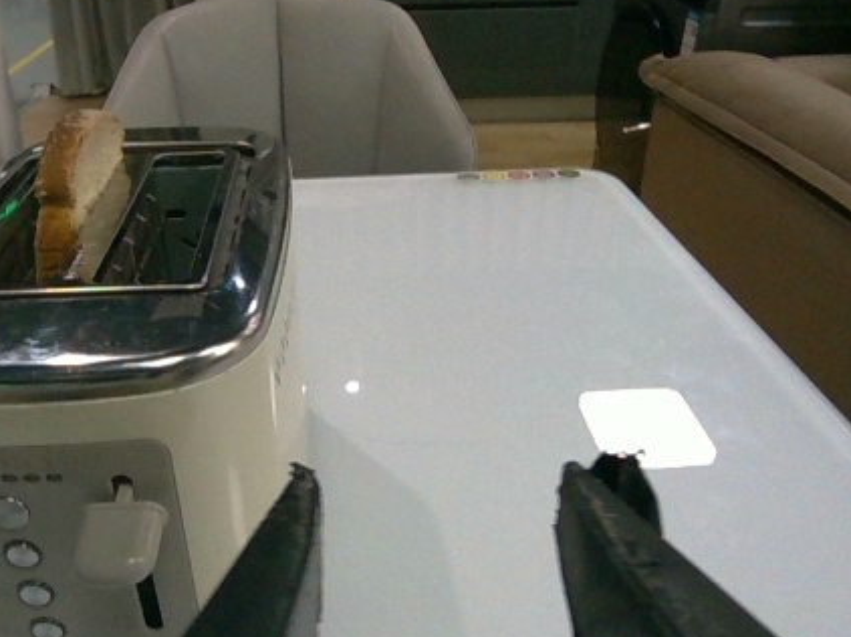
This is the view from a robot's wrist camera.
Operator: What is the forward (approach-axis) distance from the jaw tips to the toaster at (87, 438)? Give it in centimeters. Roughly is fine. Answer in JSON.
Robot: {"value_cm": 13}
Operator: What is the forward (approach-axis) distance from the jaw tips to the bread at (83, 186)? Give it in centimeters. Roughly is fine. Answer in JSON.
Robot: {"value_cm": 24}
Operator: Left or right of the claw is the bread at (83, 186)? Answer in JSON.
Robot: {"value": "left"}
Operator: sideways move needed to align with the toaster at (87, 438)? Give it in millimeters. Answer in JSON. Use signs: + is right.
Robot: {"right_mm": -90}
